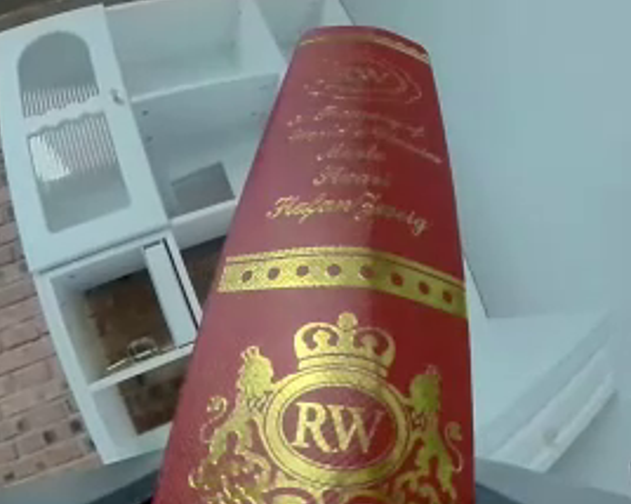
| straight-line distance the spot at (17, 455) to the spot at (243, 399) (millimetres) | 1194 |
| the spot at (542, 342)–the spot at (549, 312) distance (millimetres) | 550 |
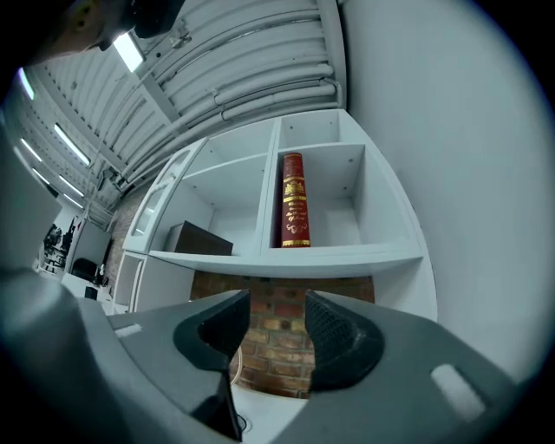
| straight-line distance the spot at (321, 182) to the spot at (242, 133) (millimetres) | 485 |
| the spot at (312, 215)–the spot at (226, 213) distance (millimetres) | 412 |
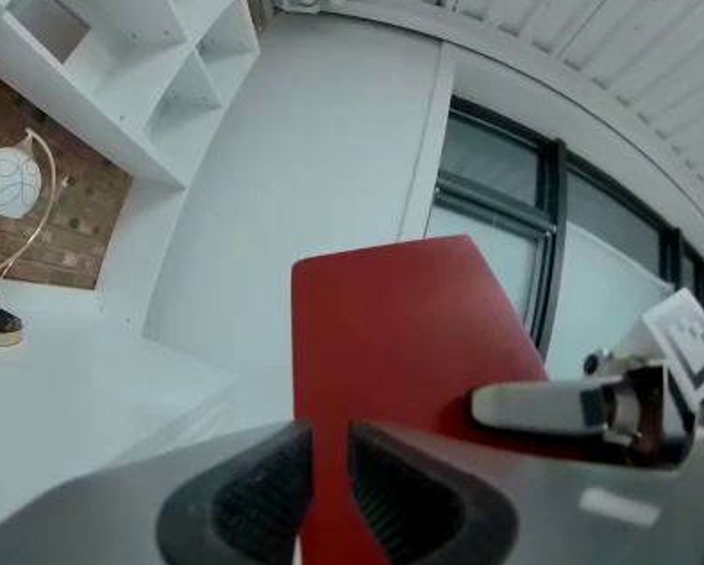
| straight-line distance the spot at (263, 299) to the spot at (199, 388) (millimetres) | 536 |
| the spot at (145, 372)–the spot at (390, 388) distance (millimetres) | 622 |
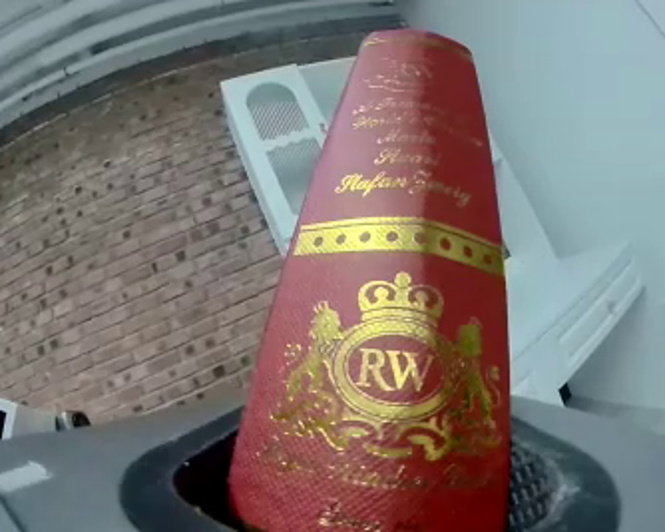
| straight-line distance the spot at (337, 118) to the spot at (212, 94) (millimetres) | 1568 |
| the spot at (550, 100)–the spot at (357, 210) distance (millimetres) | 1575 |
